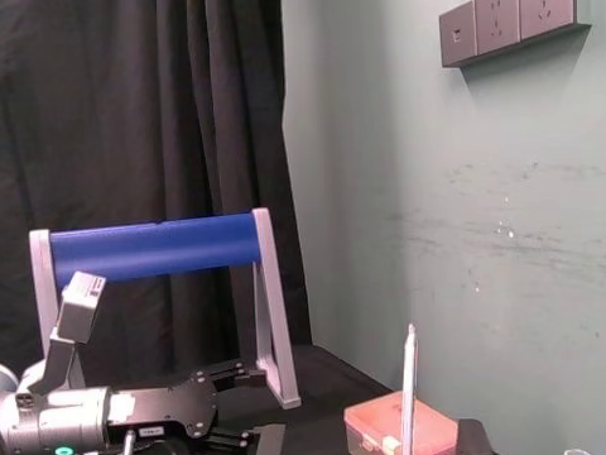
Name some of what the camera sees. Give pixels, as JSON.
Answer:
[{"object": "thermometer", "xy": [407, 413]}]

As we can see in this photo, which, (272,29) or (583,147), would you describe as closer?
(583,147)

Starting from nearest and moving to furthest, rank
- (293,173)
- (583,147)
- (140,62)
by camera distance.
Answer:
1. (583,147)
2. (140,62)
3. (293,173)

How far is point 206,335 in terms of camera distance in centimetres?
121.3

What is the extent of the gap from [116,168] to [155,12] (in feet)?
1.235

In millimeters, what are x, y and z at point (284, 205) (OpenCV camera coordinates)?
(-37, -45, 1070)

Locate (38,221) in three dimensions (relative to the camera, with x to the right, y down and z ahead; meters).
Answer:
(-0.651, -0.011, 1.282)

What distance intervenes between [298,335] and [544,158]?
623 millimetres

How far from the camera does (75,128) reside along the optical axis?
4.157ft

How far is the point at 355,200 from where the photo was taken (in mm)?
1266

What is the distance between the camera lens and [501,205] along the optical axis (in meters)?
0.822

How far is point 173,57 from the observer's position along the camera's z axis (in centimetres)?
115.9

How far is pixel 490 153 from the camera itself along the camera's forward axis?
0.833 metres

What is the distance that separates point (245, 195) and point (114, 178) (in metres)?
0.421

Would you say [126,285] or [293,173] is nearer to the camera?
[126,285]

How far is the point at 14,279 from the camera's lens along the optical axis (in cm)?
129.1

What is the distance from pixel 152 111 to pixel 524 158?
0.856 meters

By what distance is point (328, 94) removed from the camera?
132.1cm
